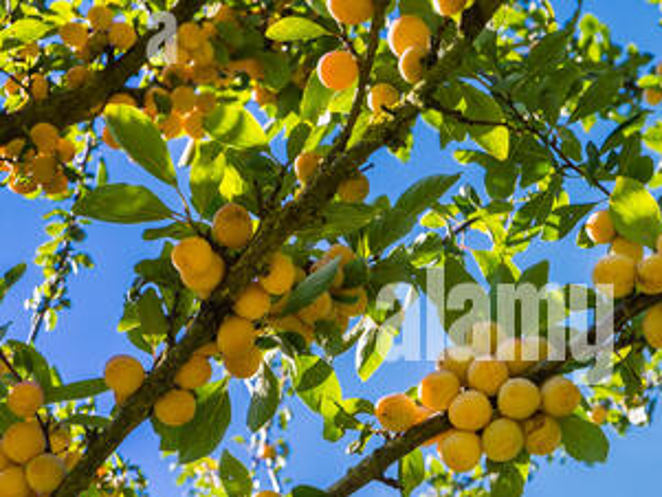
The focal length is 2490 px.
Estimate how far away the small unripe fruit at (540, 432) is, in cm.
152.1
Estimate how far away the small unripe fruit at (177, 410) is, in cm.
157.0
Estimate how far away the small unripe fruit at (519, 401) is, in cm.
150.5
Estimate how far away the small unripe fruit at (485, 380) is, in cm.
151.7
